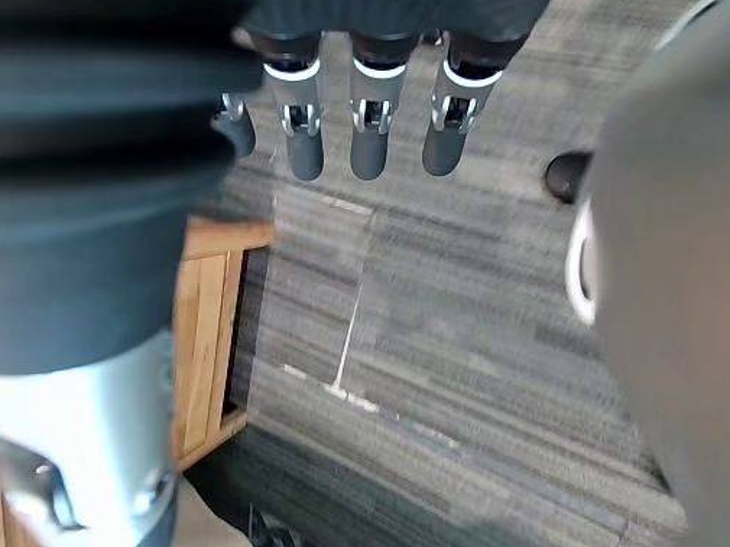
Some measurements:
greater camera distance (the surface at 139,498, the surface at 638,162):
The surface at 638,162.
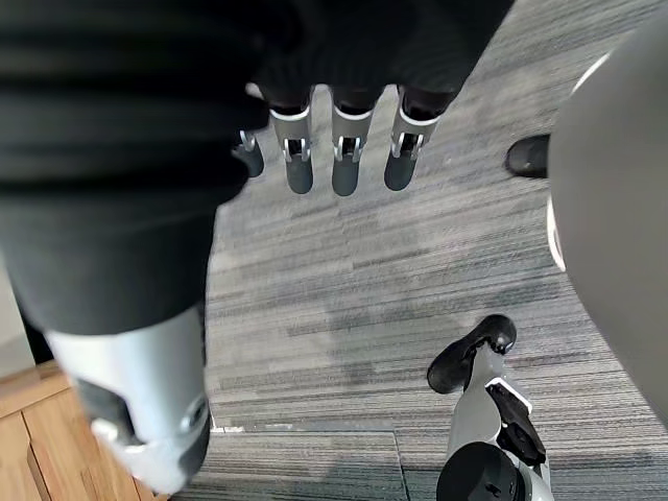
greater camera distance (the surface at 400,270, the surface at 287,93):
The surface at 400,270.
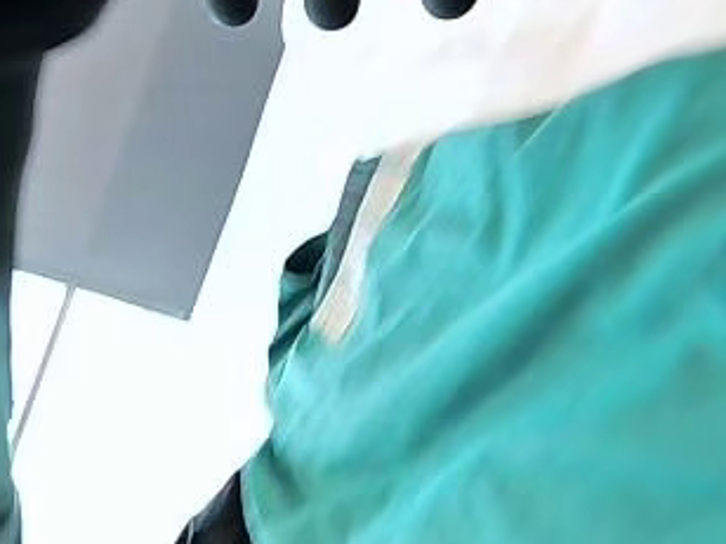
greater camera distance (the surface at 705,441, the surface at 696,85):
The surface at 696,85.
